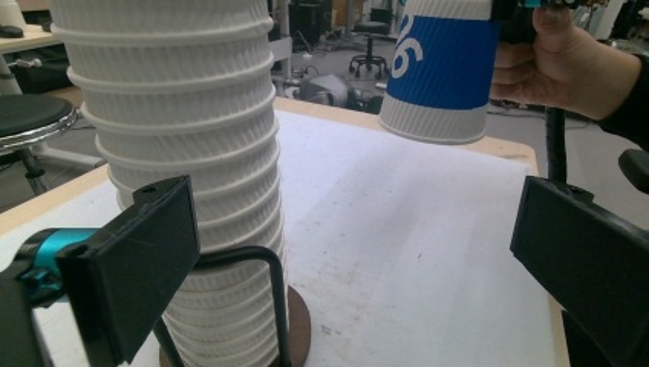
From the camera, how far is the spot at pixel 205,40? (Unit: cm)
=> 11 cm, roughly.
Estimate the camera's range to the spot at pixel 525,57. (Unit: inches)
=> It's about 11 in away.
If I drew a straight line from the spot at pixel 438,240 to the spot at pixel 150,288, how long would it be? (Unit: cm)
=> About 32 cm, straight-line.
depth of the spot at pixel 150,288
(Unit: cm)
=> Maybe 7 cm.
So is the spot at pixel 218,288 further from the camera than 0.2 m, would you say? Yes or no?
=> no
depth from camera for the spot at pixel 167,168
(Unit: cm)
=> Around 12 cm.
